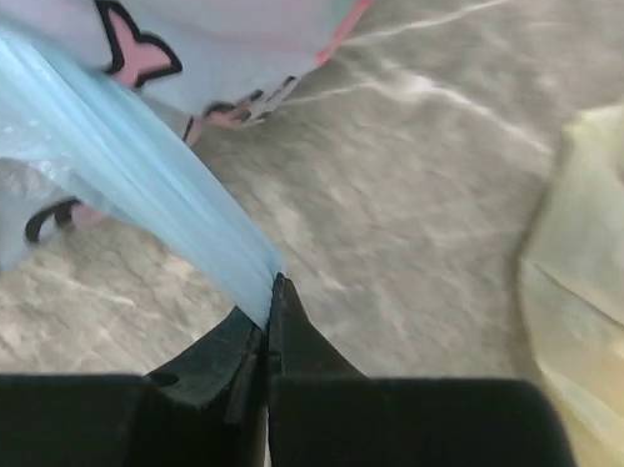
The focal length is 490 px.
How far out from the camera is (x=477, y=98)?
23.4cm

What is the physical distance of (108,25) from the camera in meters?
0.10

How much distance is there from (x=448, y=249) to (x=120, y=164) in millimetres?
195

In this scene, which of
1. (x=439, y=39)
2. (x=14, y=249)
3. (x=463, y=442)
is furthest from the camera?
(x=439, y=39)

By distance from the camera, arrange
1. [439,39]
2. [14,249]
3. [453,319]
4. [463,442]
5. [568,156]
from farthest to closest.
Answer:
[453,319], [568,156], [439,39], [14,249], [463,442]

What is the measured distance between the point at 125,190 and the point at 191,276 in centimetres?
13.8

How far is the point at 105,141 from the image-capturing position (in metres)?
0.10

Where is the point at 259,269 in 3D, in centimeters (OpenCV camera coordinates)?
(-1.4, 0.9, 12.7)

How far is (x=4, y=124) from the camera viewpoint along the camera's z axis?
99 mm

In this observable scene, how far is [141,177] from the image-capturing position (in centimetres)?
10.4

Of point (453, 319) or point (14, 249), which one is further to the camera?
point (453, 319)

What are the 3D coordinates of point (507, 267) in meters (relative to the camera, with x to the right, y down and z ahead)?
(0.106, 0.019, 0.273)

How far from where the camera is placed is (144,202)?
0.347ft

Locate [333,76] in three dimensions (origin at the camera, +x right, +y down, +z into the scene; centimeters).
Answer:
(0.9, -6.9, 21.7)

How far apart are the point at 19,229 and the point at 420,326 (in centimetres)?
20.8

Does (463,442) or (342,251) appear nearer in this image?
(463,442)

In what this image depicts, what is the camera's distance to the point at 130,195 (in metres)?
0.10

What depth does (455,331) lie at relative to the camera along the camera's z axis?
0.28m

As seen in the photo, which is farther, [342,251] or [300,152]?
[342,251]

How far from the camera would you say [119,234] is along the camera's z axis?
0.22 meters

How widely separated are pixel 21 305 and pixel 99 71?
0.17 meters

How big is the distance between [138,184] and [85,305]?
0.15 meters

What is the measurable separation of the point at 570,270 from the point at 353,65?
13.8 cm
